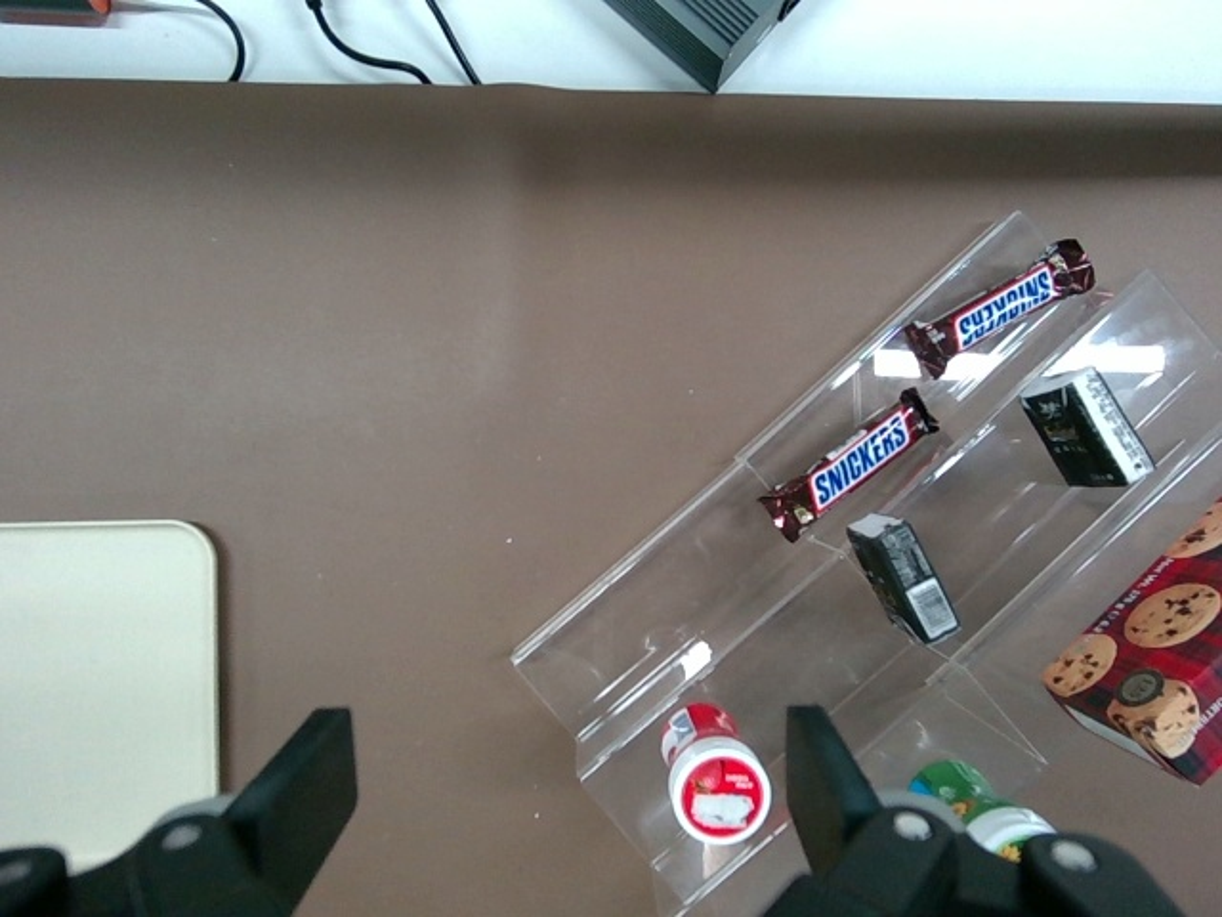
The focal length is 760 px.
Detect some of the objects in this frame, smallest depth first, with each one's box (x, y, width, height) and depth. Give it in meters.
1. white bottle with red cap: [661, 703, 110, 141]; 0.388 m
2. small black box: [848, 514, 112, 130]; 0.442 m
3. small black box: [1020, 367, 133, 120]; 0.448 m
4. Snickers candy bar: [758, 388, 180, 155]; 0.514 m
5. Snickers candy bar: [903, 239, 191, 139]; 0.558 m
6. clear plastic tray: [514, 214, 708, 699]; 0.594 m

